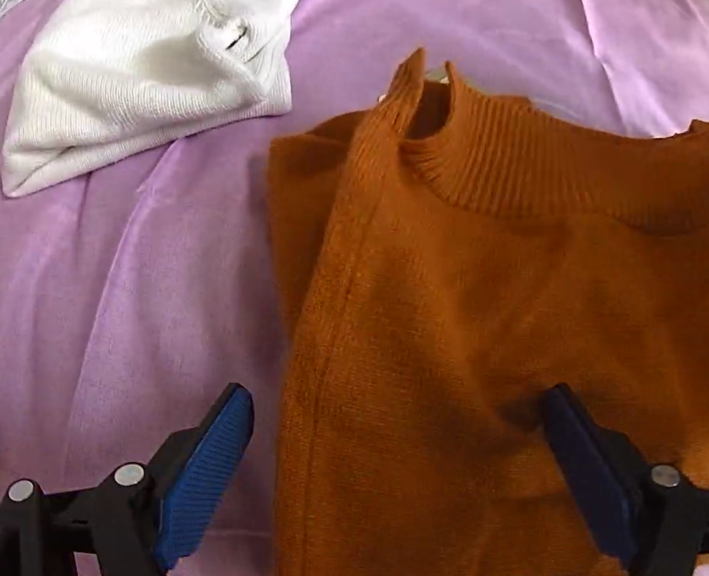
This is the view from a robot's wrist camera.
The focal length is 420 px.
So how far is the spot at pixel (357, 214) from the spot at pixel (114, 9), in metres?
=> 0.226 m
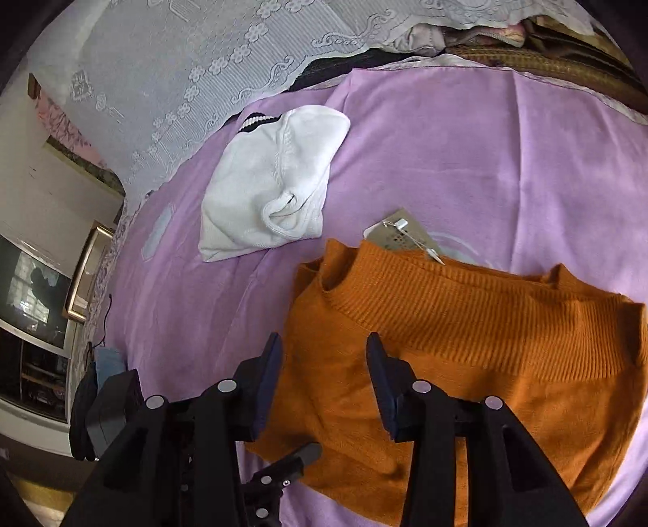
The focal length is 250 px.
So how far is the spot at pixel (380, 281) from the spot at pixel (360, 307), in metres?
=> 0.023 m
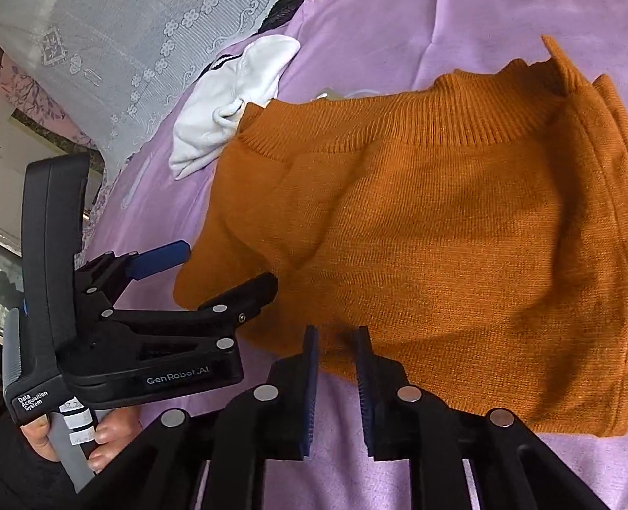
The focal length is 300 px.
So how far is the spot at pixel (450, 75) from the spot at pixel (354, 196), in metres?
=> 0.101 m
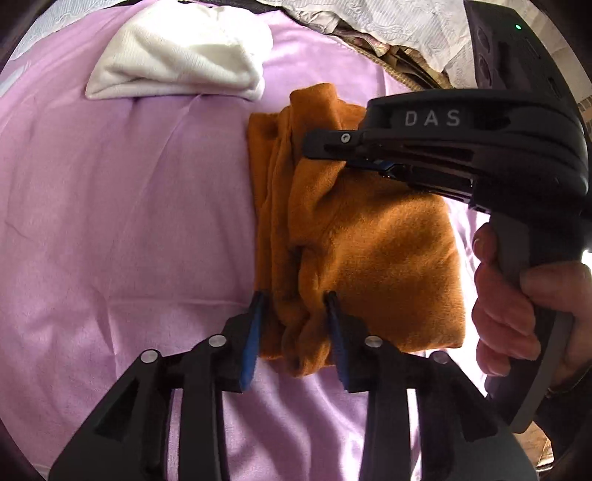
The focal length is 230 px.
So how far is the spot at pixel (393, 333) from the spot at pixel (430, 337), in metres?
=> 0.026 m
